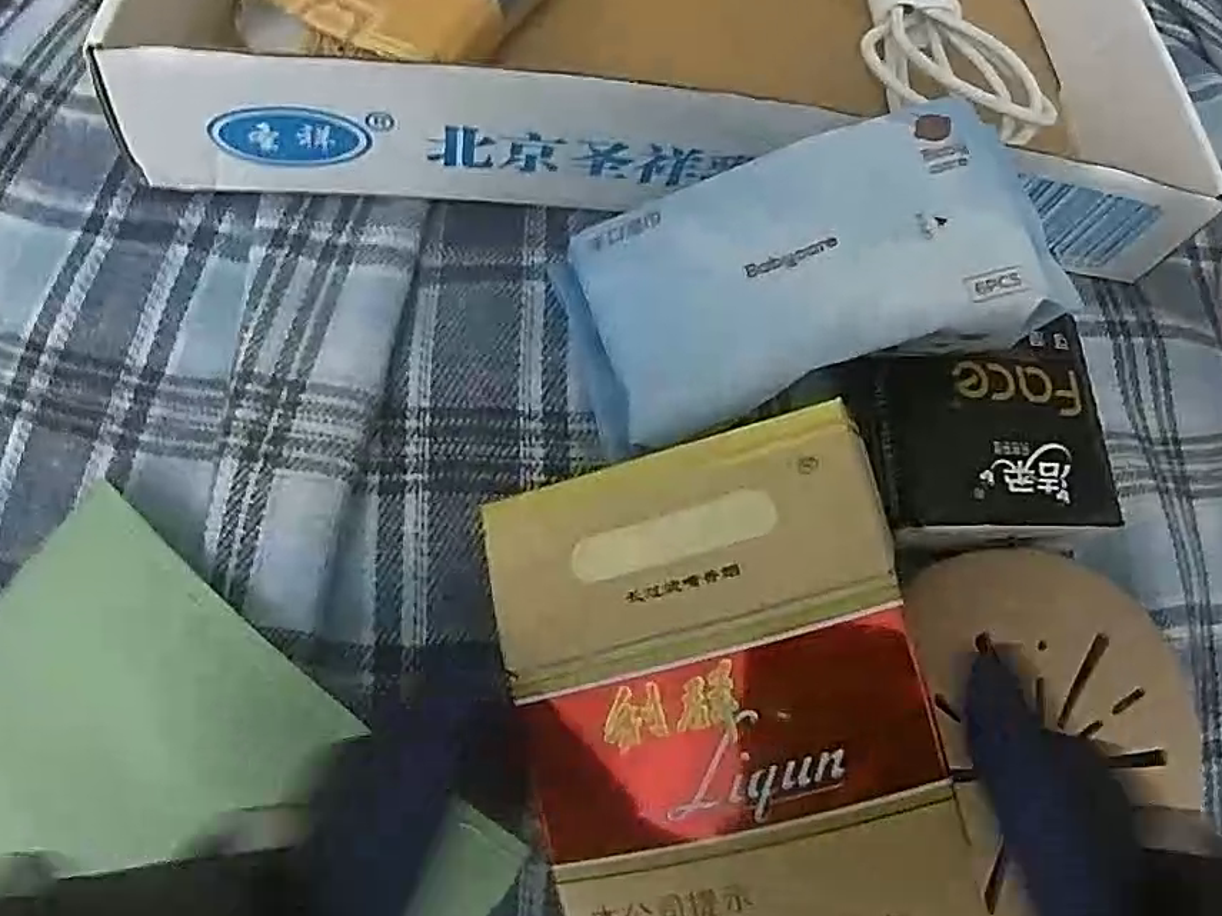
Compute the real length of the light blue tissue pack. [metres] Round it. Just the number. 0.08
How far back from the lens is the green card (metres)? Round it. Just the number. 0.10
